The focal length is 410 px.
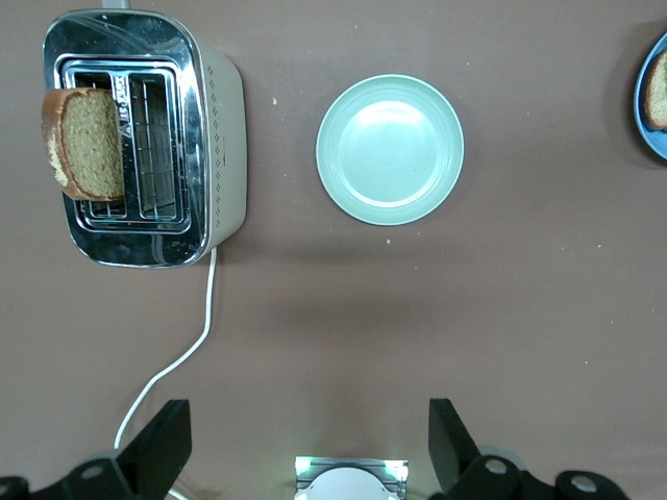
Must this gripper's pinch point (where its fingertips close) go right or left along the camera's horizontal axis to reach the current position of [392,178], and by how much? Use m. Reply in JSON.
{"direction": "right", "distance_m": 0.089}

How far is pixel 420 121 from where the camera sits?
54.8 cm

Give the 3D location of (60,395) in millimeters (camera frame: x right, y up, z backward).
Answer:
(-468, -240, -679)

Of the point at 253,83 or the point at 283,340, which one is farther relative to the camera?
the point at 283,340

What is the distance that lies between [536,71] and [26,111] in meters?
0.70

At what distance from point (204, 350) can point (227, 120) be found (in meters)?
0.37

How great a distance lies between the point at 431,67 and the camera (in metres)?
0.54

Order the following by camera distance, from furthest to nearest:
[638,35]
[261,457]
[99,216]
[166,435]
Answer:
[261,457] → [638,35] → [99,216] → [166,435]

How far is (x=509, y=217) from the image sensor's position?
59.0cm

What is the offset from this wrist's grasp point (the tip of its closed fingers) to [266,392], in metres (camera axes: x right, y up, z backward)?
(-0.107, -0.168, -0.507)

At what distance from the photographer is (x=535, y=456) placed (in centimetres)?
69.5

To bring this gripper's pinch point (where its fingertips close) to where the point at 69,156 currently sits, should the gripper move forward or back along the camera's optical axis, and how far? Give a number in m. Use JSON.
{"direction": "forward", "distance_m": 0.193}

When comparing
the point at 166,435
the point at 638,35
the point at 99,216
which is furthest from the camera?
the point at 638,35

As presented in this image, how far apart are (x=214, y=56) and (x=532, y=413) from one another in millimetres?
707

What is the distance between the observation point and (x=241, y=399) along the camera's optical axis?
2.217 feet

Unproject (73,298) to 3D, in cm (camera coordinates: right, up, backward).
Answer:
(-41.6, -7.0, -63.2)

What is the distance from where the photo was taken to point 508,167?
1.876 ft

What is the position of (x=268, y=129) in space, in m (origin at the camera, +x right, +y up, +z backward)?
(-0.096, 0.174, -0.563)

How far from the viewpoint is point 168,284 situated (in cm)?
62.4

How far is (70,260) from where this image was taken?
0.62m

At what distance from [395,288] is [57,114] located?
46.3 centimetres

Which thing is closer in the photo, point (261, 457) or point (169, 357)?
point (169, 357)

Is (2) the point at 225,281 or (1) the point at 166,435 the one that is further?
(2) the point at 225,281

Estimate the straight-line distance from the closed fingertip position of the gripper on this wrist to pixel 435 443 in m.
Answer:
0.05

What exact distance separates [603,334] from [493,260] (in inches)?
8.79

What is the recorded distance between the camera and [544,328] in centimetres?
63.3

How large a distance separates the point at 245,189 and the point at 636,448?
0.78m
